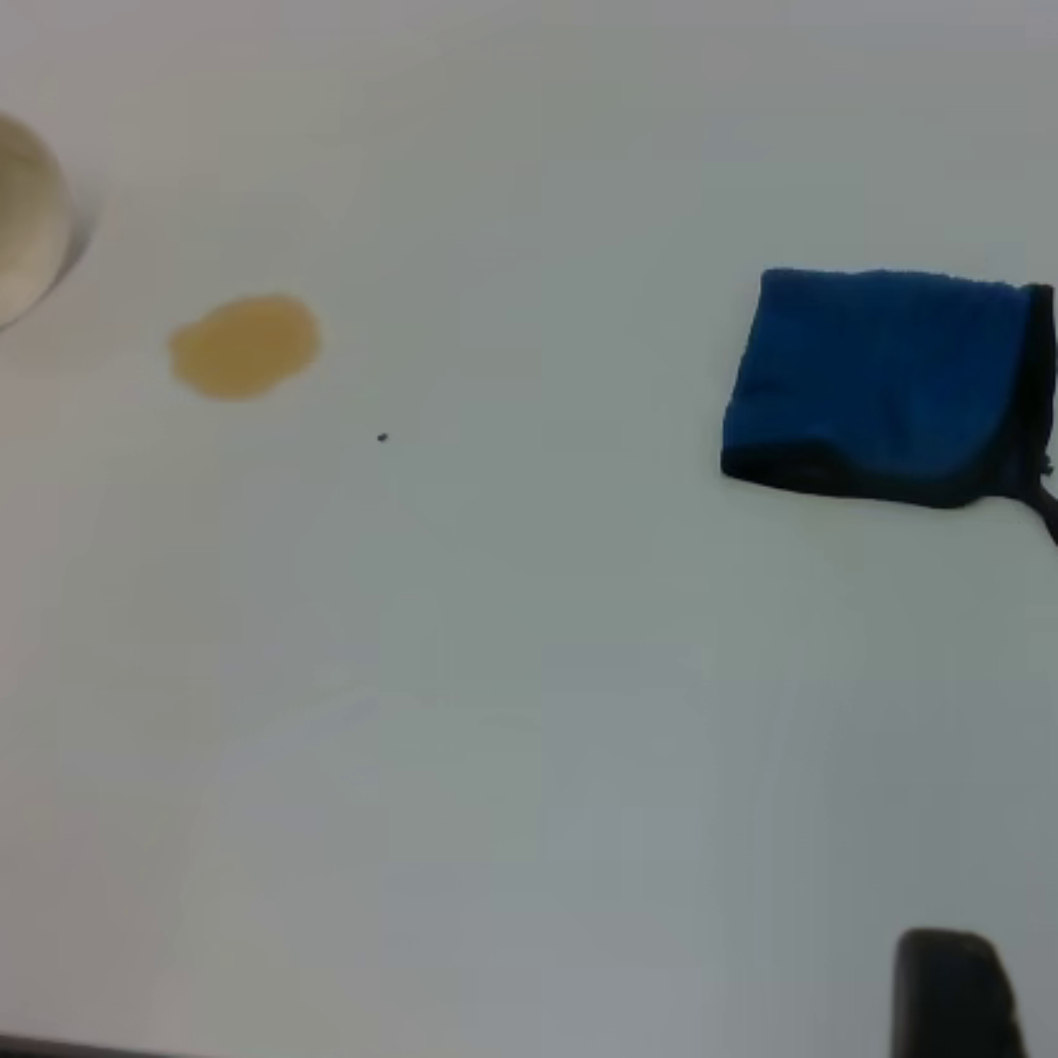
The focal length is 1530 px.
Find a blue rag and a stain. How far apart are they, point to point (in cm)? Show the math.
Blue rag: pixel (900, 389), depth ~ 59.5 cm
Stain: pixel (245, 346), depth ~ 62.3 cm
Gap in the image plane ~ 26.2 cm
Depth gap = 62.3 - 59.5 = 2.8 cm
Total distance = sqrt(gap in the image plane**2 + depth gap**2) = sqrt(26.2**2 + 2.8**2) = 26.3 cm
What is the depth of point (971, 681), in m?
0.539
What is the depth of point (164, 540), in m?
0.573
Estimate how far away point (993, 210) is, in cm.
66.2
